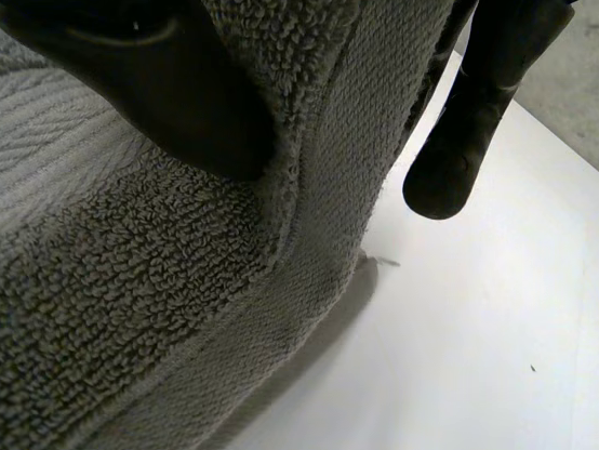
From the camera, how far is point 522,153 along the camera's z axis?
0.421m

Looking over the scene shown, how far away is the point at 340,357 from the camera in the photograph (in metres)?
0.172

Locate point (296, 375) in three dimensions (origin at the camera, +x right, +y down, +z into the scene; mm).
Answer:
(-1, 56, 158)

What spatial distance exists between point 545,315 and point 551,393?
56 mm

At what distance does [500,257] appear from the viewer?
276mm

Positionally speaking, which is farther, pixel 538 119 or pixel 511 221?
pixel 538 119

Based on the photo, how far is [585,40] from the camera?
1.533ft

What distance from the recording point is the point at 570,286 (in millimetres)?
301

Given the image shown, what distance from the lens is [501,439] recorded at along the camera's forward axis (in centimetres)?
18.8

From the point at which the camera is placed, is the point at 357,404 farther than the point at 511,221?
No

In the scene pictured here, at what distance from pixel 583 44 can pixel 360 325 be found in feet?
1.561

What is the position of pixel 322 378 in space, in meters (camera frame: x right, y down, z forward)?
(0.009, 0.058, 0.163)

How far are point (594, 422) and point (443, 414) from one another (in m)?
0.110

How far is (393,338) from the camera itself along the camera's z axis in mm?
192

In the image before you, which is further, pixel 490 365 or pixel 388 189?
pixel 388 189

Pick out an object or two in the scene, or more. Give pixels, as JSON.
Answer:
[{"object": "towel", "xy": [122, 289]}]

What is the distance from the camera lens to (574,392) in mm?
233

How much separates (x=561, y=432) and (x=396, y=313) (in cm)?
10.4
